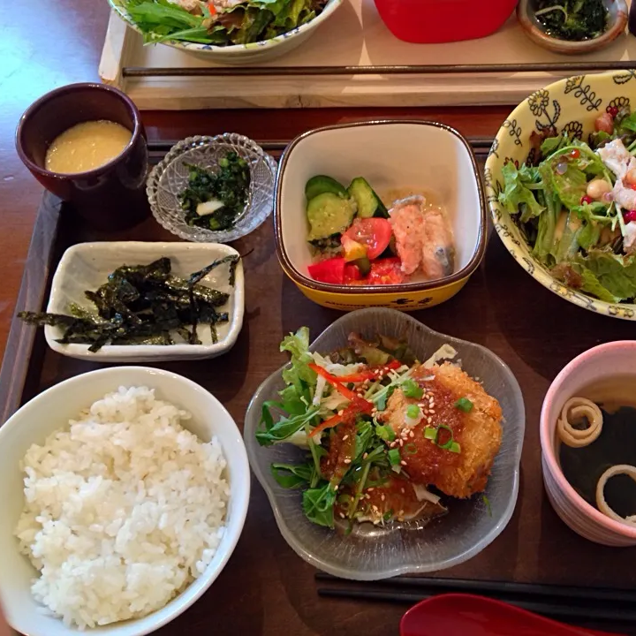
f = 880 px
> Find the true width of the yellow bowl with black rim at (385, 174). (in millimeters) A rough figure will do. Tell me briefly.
114 millimeters
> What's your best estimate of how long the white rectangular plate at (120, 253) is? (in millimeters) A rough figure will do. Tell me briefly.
around 102 millimeters
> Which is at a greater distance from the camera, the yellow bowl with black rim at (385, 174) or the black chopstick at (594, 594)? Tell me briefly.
Looks like the yellow bowl with black rim.
